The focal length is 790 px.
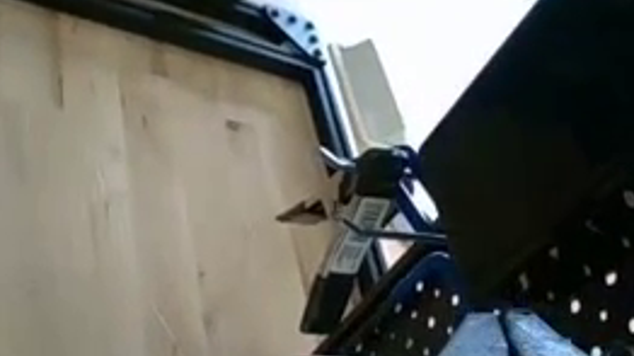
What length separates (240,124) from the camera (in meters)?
0.703

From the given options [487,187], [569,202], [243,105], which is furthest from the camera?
[243,105]

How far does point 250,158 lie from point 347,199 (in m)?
0.323

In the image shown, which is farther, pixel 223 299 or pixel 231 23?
pixel 231 23

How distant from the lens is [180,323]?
539 mm

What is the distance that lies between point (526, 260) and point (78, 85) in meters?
0.447

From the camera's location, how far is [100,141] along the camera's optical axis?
608mm

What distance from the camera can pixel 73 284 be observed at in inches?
20.36

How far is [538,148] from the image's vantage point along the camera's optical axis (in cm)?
27.9

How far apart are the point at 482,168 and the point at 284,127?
1.448ft

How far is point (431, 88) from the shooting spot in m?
1.074

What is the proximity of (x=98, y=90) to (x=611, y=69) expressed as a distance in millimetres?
469

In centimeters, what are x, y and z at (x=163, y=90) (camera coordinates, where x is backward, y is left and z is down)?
(-67.8, 12.4, -7.1)

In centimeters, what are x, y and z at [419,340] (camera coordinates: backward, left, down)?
(-45.2, -6.1, 9.5)

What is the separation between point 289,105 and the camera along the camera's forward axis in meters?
0.760

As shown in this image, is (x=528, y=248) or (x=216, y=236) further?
(x=216, y=236)

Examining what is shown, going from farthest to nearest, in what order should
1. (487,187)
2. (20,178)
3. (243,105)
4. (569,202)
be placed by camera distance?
(243,105)
(20,178)
(487,187)
(569,202)

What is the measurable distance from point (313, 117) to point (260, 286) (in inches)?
8.84

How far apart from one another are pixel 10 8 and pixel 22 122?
0.118 m

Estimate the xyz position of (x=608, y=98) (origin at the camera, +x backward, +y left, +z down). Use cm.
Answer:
(-25.3, -9.8, -2.7)

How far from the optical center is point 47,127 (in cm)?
58.9

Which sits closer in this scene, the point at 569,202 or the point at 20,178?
the point at 569,202

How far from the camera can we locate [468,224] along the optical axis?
0.307 metres
